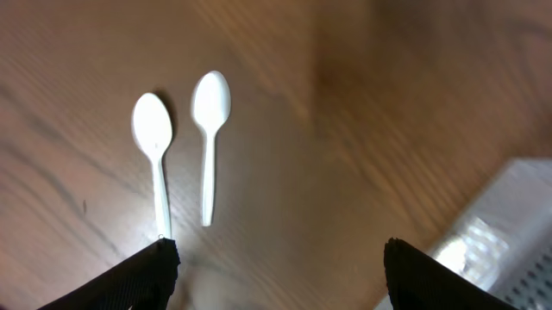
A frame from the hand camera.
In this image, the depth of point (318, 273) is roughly 332 millimetres.
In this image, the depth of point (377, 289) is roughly 340 millimetres.
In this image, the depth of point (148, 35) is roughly 291 millimetres.
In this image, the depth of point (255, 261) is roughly 324 millimetres.
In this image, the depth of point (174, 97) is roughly 299 millimetres.
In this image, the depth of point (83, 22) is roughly 284 millimetres.
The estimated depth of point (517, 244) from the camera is 344 millimetres.
